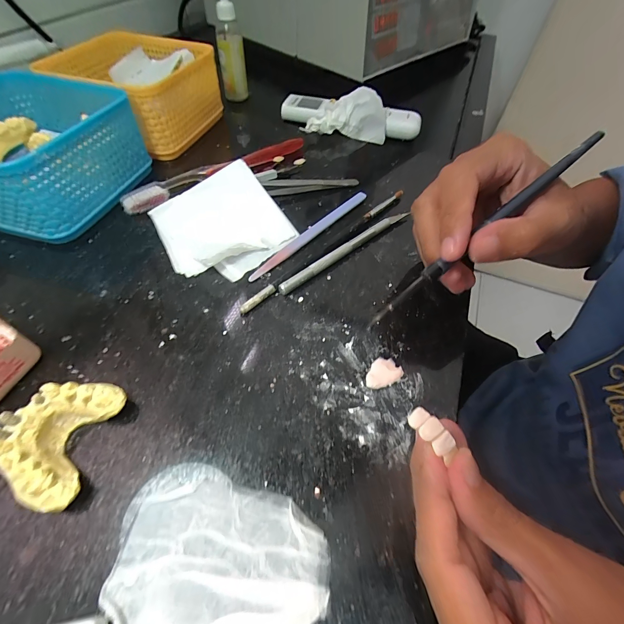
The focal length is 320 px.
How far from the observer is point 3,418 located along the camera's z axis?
14.1 centimetres

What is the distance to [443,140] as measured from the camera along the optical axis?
76.1 cm

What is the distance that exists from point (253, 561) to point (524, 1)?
1.068m

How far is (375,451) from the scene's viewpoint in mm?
165

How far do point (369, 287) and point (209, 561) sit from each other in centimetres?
17.9

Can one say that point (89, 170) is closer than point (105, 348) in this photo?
No

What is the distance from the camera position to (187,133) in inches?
12.79

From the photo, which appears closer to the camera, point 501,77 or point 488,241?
point 488,241

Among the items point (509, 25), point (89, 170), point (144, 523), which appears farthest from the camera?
point (509, 25)

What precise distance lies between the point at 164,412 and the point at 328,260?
0.147m

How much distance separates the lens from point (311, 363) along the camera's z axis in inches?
7.60

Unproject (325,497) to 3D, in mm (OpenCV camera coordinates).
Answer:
(6, 89, 151)

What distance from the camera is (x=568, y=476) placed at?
0.238 m

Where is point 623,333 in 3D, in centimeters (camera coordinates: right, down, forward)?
(23.9, 1.7, 24.3)

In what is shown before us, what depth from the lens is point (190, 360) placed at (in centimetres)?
19.1

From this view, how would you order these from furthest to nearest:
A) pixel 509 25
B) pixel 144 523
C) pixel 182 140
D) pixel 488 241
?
pixel 509 25
pixel 182 140
pixel 488 241
pixel 144 523

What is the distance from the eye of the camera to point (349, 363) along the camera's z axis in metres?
0.194

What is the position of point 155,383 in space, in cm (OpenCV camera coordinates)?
(-9.0, 4.1, 18.2)

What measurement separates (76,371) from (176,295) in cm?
7.2

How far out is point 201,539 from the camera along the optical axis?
140mm

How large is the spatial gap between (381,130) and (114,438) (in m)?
0.407

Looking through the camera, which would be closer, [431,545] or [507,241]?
[431,545]

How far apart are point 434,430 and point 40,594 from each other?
0.173 m
